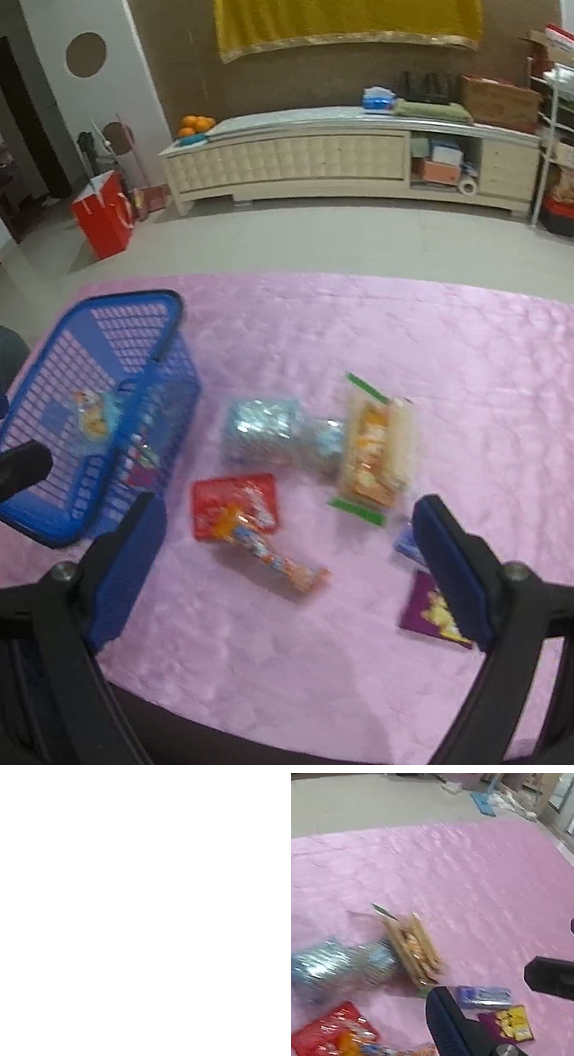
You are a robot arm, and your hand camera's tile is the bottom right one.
[request] Compute the depth of the pink table at (x=486, y=883) in camera coordinates.
A: 560 millimeters
B: 876 millimeters
[reply] A
[request] What's the range from the camera to point (x=351, y=797)?
A: 1413 millimeters
B: 672 millimeters
C: 975 millimeters
[reply] A
[request] How far away from the viewer does point (x=317, y=904) sit?
A: 280 millimeters
B: 408 millimeters
C: 192 millimeters
[reply] B
[request] In terms of depth, which comes first from the camera: point (x=304, y=825) or point (x=330, y=894)?
A: point (x=330, y=894)
B: point (x=304, y=825)
[reply] A
[request] Which is nearer to the camera, would you say: point (x=344, y=781) or point (x=399, y=914)?
A: point (x=399, y=914)
B: point (x=344, y=781)
[reply] A
